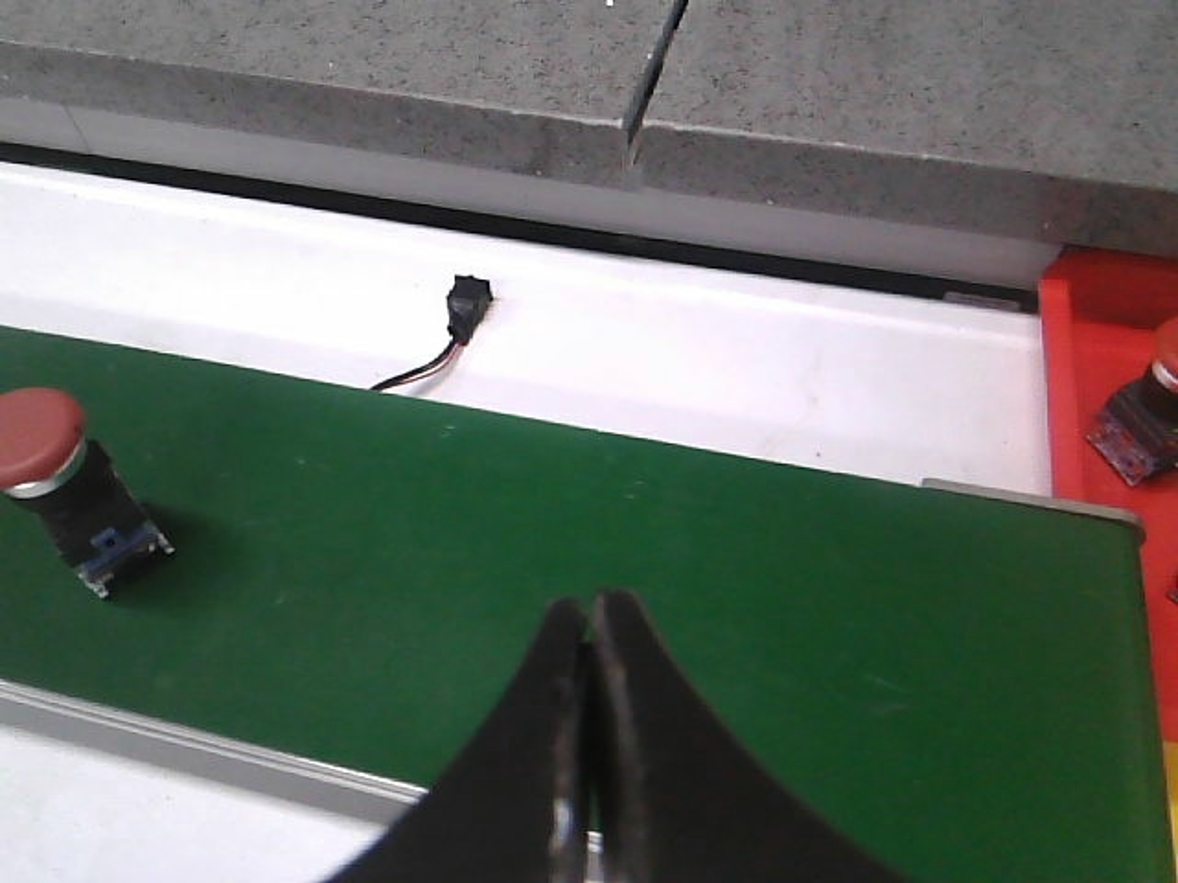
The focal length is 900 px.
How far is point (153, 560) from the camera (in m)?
0.331
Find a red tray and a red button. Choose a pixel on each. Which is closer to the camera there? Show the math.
Red tray: at (1101, 298), depth ≈ 45.7 cm
Red button: at (43, 422), depth ≈ 27.7 cm
Comparison: 27.7 < 45.7
Closer to the camera: red button
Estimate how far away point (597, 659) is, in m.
0.093
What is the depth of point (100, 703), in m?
0.304
